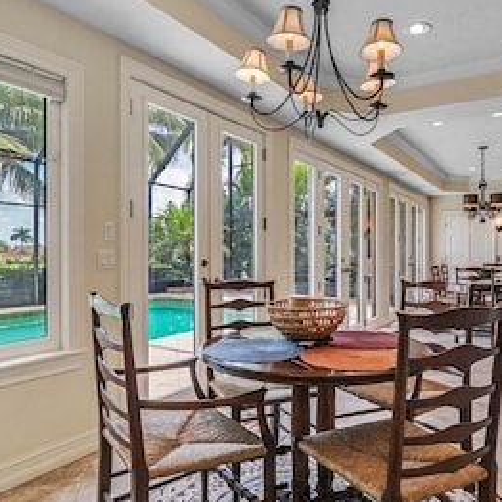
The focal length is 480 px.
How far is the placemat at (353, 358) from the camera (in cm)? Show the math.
Edge pixels: (298, 357), (396, 362)
Actual span ~ 33.9 cm
Span in the image = sqrt((396 - 298)**2 + (362 - 357)**2) = 98 px
Distance = focal length * actual span / span in the image = 480 * 33.9 / 98 = 166.0 cm
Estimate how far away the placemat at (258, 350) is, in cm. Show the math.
Edge pixels: (202, 350), (301, 350)
Actual span ~ 37.8 cm
Span in the image = 301 - 202 = 99 px
Distance = focal length * actual span / span in the image = 480 * 37.8 / 99 = 183.3 cm
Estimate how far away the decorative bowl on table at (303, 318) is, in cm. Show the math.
Edge pixels: (269, 316), (346, 316)
Actual span ~ 31.2 cm
Span in the image = 346 - 269 = 77 px
Distance = focal length * actual span / span in the image = 480 * 31.2 / 77 = 194.5 cm
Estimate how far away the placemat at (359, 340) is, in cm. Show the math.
Edge pixels: (331, 338), (396, 340)
Actual span ~ 27.8 cm
Span in the image = sqrt((396 - 331)**2 + (340 - 338)**2) = 65 px
Distance = focal length * actual span / span in the image = 480 * 27.8 / 65 = 205.3 cm
